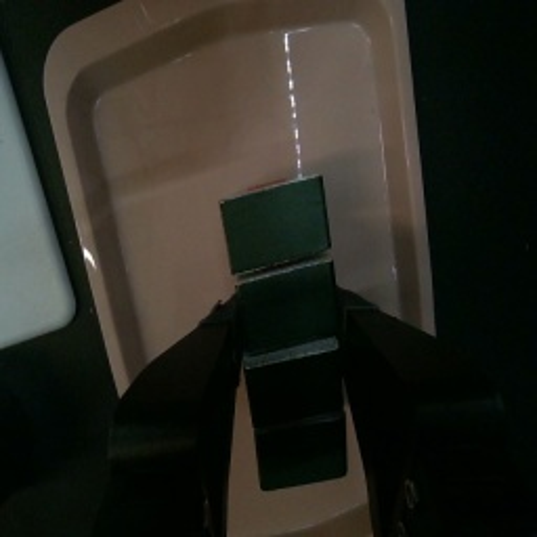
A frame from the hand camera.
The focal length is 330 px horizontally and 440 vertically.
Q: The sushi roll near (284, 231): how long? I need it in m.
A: Around 0.035 metres.
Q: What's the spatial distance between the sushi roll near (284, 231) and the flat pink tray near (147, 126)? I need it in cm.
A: Around 7.9 centimetres.
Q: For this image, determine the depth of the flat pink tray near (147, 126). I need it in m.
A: Around 0.147 metres.
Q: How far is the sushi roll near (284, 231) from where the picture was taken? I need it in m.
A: Around 0.112 metres.
